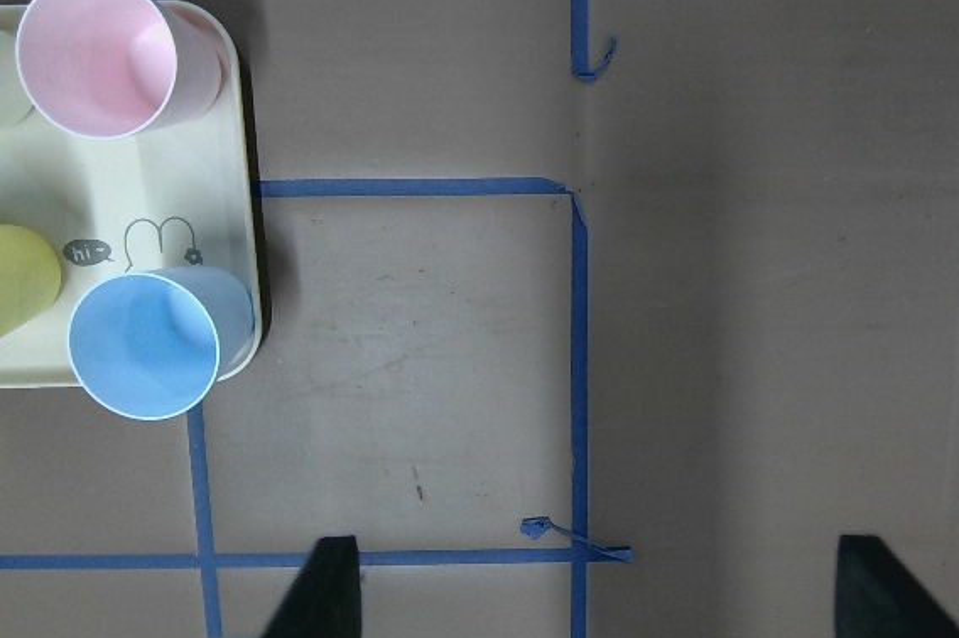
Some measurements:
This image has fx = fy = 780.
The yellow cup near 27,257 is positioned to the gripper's left.
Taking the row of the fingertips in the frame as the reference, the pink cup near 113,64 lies above it.
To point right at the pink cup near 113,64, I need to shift 26 centimeters to the left and 14 centimeters up.
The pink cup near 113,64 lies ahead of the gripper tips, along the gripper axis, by 29 centimeters.
